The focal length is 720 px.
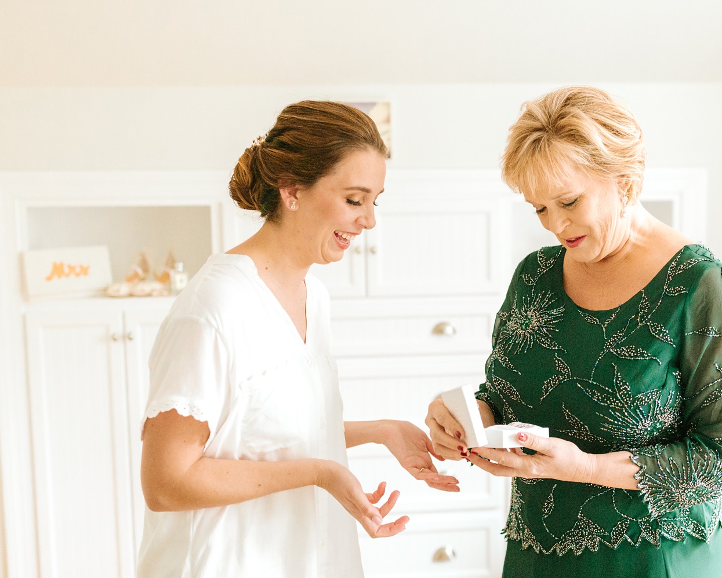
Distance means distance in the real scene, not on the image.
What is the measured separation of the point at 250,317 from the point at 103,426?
1.95 m

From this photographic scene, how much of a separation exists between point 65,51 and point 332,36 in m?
0.97

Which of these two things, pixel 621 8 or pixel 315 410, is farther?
pixel 621 8

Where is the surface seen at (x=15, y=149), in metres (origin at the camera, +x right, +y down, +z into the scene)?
(-1.32, -0.53, 2.79)

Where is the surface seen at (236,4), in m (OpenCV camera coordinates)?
(-0.43, -0.98, 2.51)

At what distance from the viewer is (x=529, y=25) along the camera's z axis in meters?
2.67

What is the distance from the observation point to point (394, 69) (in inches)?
111

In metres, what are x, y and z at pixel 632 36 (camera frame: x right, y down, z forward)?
(1.04, -0.97, 2.75)

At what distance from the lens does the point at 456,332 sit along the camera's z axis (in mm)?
2947

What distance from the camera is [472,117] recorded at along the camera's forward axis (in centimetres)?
291

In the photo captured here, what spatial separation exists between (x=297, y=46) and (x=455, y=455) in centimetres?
186

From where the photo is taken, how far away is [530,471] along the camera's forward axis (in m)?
1.20

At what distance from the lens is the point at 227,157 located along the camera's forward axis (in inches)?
112

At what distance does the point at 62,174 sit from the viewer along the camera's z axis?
2.79 m

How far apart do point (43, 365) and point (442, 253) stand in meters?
1.64

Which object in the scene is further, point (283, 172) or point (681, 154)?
point (681, 154)

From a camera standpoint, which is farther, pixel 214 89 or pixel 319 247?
pixel 214 89

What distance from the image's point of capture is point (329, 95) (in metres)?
2.85

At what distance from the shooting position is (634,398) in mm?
1201

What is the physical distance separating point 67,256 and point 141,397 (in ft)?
2.07

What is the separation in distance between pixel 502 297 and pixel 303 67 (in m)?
1.21
